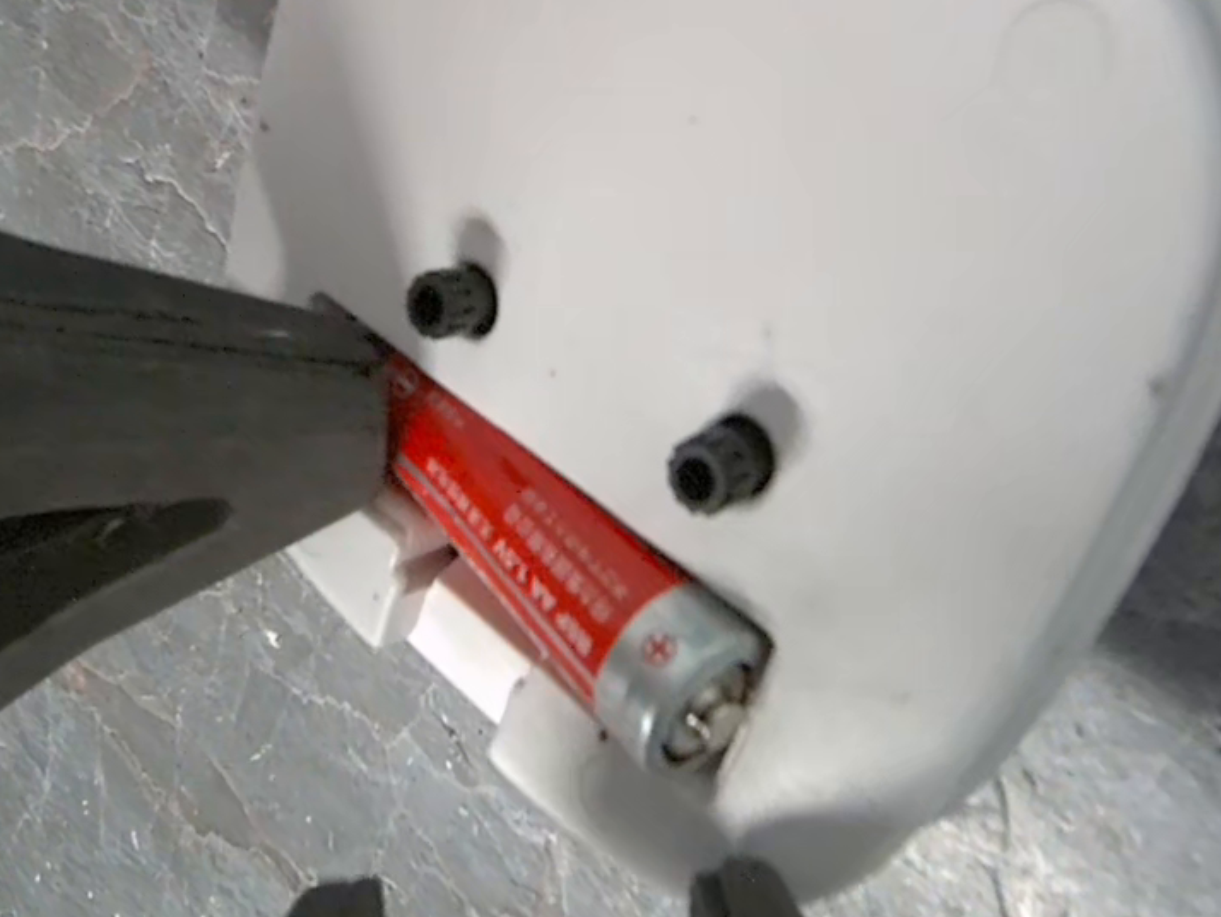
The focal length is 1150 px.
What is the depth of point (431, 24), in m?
0.110
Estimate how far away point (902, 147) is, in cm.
8.4
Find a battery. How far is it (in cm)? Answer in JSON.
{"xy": [659, 657], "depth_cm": 9.6}
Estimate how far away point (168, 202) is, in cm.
19.8
